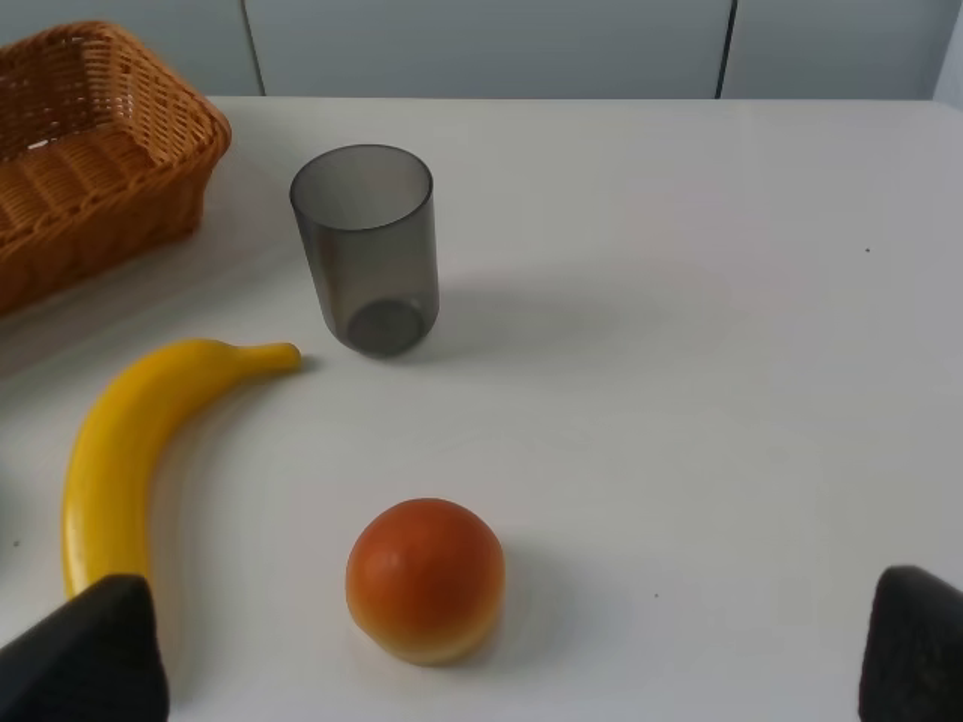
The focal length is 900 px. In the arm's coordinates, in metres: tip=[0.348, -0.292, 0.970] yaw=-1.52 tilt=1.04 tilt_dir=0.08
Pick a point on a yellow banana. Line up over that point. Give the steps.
Yellow banana: pixel (127, 436)
Where the gripper would land: below the picture
Offset right in the picture ≈ -0.174 m
Offset up in the picture ≈ 0.177 m
Picture right, in the arm's axes = (cos(yaw), sin(yaw)) = (cos(-1.52), sin(-1.52)) = (0.051, -0.999)
Picture up, in the arm's axes = (-sin(yaw), cos(yaw)) = (0.999, 0.051)
Move = offset right × picture right + offset up × picture up = -0.174 × (0.051, -0.999) + 0.177 × (0.999, 0.051) = (0.168, 0.183) m
New position = tip + move = (0.348, -0.292) + (0.168, 0.183) = (0.516, -0.109) m
Distance to move = √(0.168² + 0.183²) = 0.248 m
Lined up already (within 0.02 m)? 0.248 ≥ 0.02, so no
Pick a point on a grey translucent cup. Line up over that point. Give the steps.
Grey translucent cup: pixel (364, 250)
Where the gripper would land: below the picture
Offset right in the picture ≈ -0.069 m
Offset up in the picture ≈ 0.262 m
Picture right, in the arm's axes = (cos(yaw), sin(yaw)) = (cos(-1.52), sin(-1.52)) = (0.051, -0.999)
Picture up, in the arm's axes = (-sin(yaw), cos(yaw)) = (0.999, 0.051)
Move = offset right × picture right + offset up × picture up = -0.069 × (0.051, -0.999) + 0.262 × (0.999, 0.051) = (0.258, 0.082) m
New position = tip + move = (0.348, -0.292) + (0.258, 0.082) = (0.606, -0.210) m
Distance to move = √(0.258² + 0.082²) = 0.271 m
Lined up already (within 0.02 m)? 0.271 ≥ 0.02, so no
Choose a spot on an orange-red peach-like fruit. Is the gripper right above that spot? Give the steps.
Orange-red peach-like fruit: pixel (425, 579)
Where the gripper would land: below the picture
Offset right in the picture ≈ -0.037 m
Offset up in the picture ≈ 0.097 m
Picture right, in the arm's axes = (cos(yaw), sin(yaw)) = (cos(-1.52), sin(-1.52)) = (0.051, -0.999)
Picture up, in the arm's axes = (-sin(yaw), cos(yaw)) = (0.999, 0.051)
Move = offset right × picture right + offset up × picture up = -0.037 × (0.051, -0.999) + 0.097 × (0.999, 0.051) = (0.095, 0.042) m
New position = tip + move = (0.348, -0.292) + (0.095, 0.042) = (0.443, -0.250) m
Distance to move = √(0.095² + 0.042²) = 0.104 m
Lined up (within 0.02 m)? 0.104 ≥ 0.02, so no
